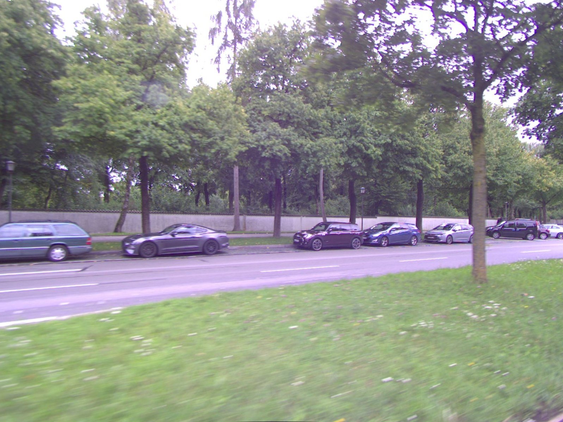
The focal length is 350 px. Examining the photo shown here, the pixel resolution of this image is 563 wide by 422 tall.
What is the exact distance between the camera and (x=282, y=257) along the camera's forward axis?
1343 centimetres

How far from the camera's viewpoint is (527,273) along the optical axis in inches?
292

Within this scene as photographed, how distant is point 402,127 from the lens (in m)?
6.39

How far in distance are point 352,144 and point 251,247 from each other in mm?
8963

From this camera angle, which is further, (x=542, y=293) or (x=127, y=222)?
(x=127, y=222)

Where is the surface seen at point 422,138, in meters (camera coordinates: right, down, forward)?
(9.13, -4.54, 22.57)

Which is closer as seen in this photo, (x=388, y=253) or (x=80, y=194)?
(x=388, y=253)

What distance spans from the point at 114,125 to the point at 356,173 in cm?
1766

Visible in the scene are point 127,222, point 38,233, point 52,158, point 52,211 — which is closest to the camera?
point 38,233

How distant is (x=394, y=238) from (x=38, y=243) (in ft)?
61.4

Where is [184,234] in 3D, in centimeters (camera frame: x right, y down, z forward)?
(-425, 97, 1519)

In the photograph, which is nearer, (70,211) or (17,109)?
(17,109)

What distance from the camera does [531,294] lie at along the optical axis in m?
5.40

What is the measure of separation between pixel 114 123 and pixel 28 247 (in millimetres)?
5248

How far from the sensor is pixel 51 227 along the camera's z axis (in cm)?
1278

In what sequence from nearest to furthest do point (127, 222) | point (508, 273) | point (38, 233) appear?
point (508, 273) → point (38, 233) → point (127, 222)

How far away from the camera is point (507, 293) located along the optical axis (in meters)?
5.50

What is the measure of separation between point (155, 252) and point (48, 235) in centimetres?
405

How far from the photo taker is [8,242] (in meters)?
12.0

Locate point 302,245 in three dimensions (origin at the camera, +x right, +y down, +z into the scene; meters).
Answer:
(1.13, 1.87, 19.13)

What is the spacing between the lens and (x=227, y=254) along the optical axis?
49.6 ft

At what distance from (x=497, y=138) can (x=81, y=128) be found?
31.1 metres

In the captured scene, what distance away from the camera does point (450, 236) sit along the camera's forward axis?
82.5 feet
